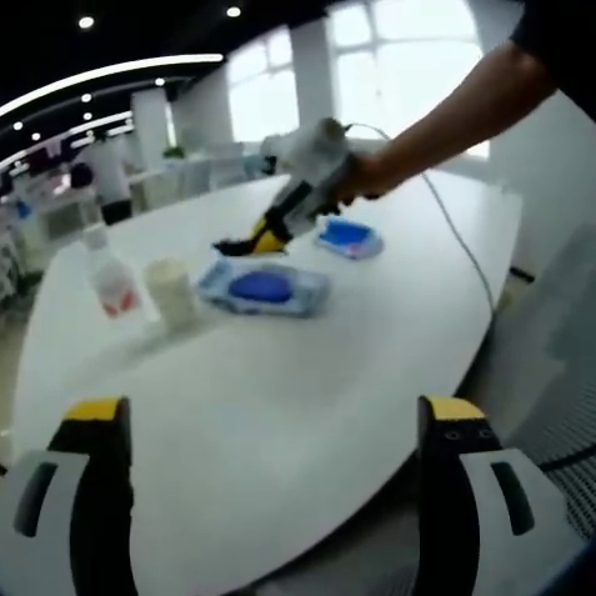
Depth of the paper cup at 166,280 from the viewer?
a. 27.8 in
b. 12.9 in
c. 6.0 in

b

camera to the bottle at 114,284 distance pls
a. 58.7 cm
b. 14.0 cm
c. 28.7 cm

c

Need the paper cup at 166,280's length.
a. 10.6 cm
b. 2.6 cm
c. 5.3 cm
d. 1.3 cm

a

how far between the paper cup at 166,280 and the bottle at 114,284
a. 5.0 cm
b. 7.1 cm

b

